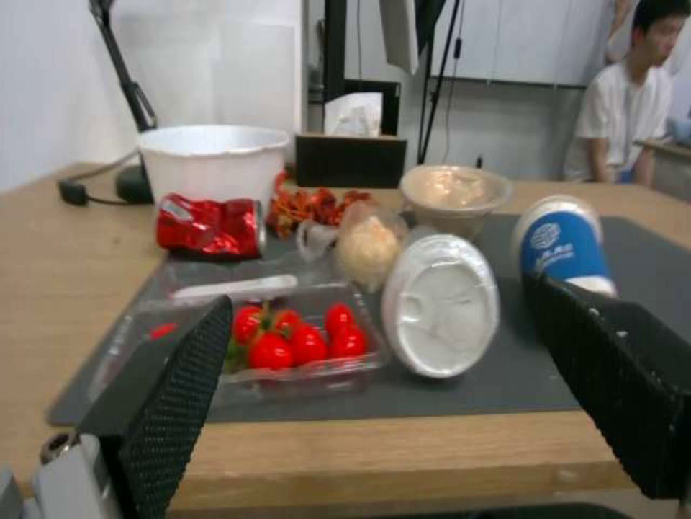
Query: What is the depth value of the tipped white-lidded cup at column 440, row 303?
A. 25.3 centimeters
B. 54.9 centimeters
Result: A. 25.3 centimeters
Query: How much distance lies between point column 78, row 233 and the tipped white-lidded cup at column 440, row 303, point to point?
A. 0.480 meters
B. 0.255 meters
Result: A. 0.480 meters
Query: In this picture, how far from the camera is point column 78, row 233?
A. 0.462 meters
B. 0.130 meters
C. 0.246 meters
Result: A. 0.462 meters
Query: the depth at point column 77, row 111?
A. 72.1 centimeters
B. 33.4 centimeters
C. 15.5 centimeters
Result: A. 72.1 centimeters
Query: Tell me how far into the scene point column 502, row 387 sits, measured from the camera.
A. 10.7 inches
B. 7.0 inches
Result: A. 10.7 inches
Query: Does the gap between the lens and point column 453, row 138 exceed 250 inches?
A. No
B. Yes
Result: A. No
